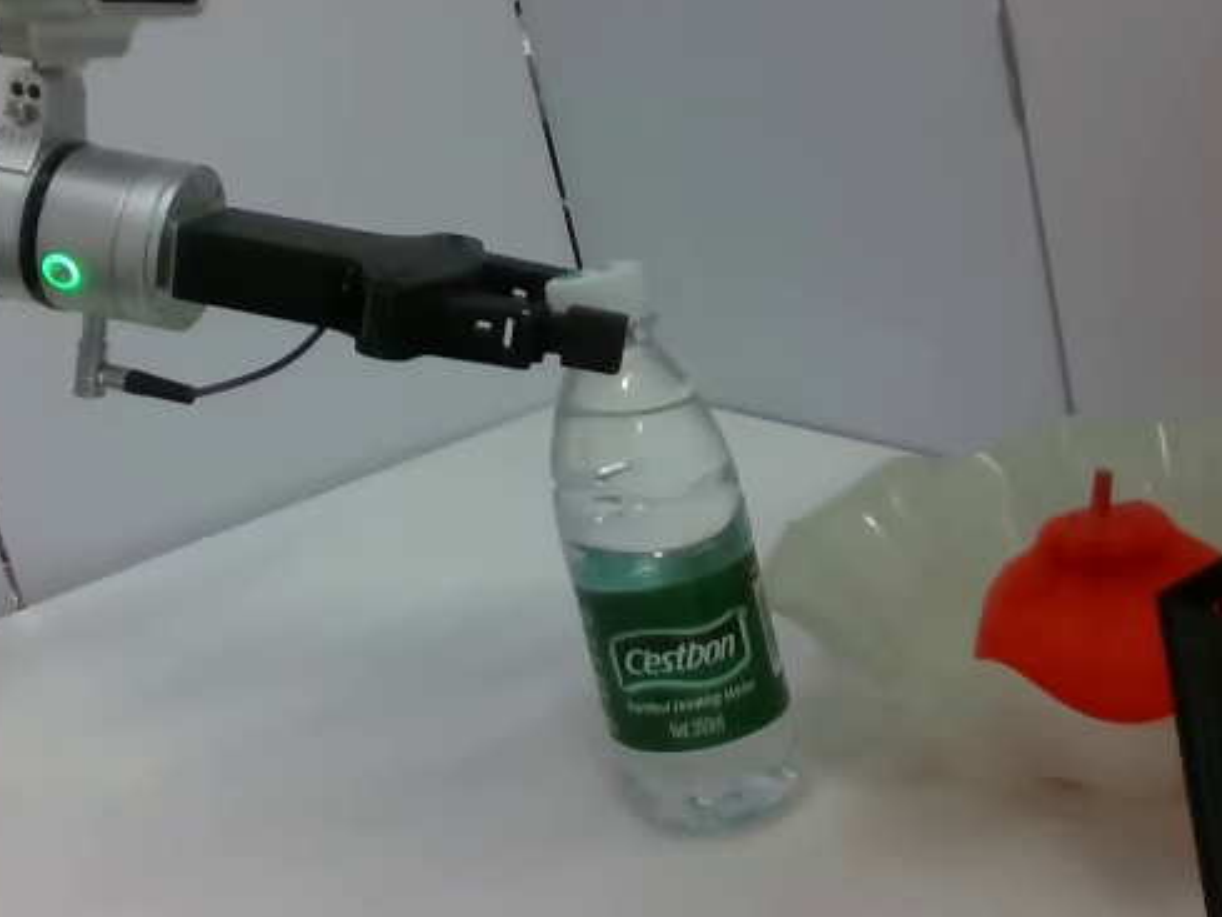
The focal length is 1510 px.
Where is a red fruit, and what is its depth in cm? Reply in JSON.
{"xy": [1073, 610], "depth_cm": 45.5}
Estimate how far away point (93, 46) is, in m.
0.483
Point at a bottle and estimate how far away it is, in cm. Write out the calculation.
Pixel: (650, 510)
Edge pixels: (590, 272), (728, 825)
Size in pixels = √((728 - 590)² + (825 - 272)²) = 570 px
Real size ≈ 17.1 cm
Distance from the camera = focal length × real size / size in pixels = 1510 × 17.1 / 570 = 45.3 cm
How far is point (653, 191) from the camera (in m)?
0.896
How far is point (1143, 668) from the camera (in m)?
0.436
